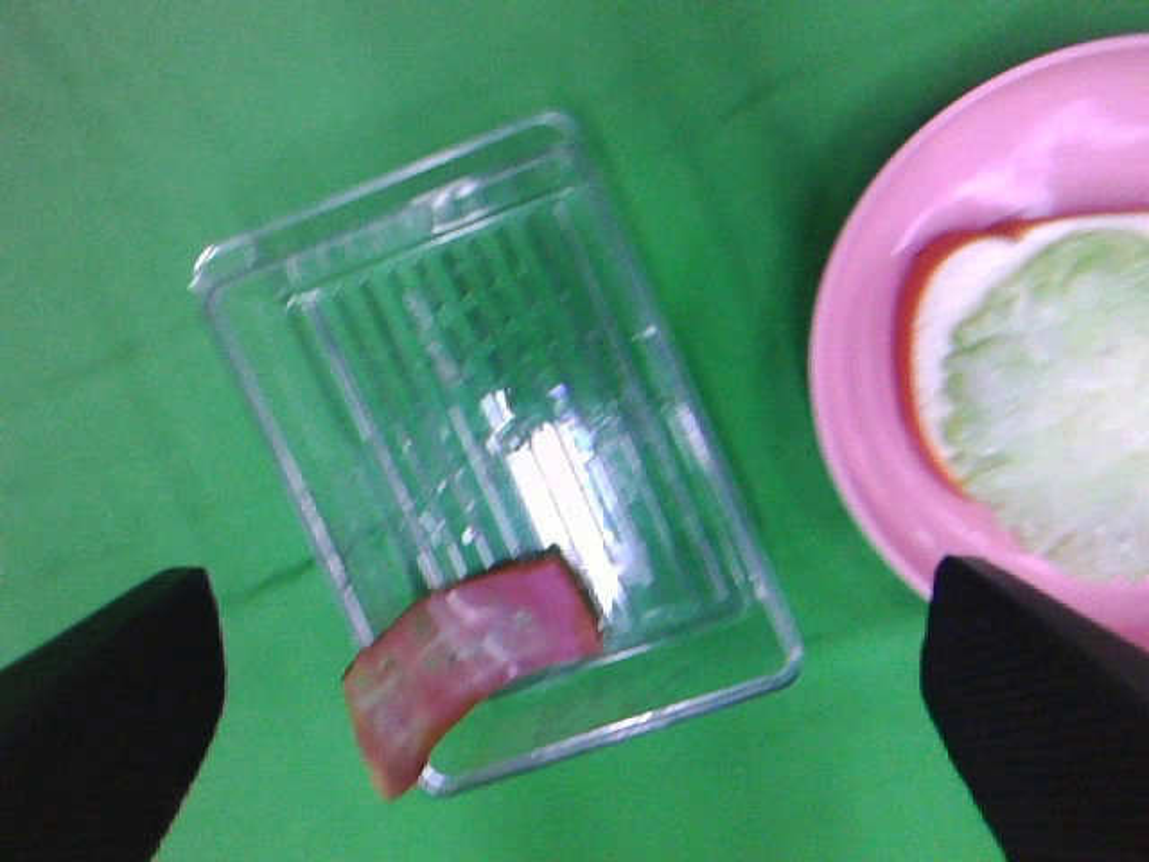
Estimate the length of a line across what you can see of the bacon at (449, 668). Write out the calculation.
Real size ≈ 9.4 cm
Endpoints: (356, 737), (575, 577)
Size in the image = √((575 − 356)² + (737 − 577)²) = 271 px
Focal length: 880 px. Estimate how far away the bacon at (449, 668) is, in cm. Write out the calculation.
Depth = focal length × real size ÷ size in the image = 880 × 9.4 ÷ 271 = 30.5 cm
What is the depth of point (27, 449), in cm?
34.1
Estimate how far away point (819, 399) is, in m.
0.292
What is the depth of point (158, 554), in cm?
34.2
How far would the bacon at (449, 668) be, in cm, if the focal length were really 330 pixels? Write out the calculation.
Depth = focal length × real size ÷ size in the image = 330 × 9.4 ÷ 271 = 11.4 cm
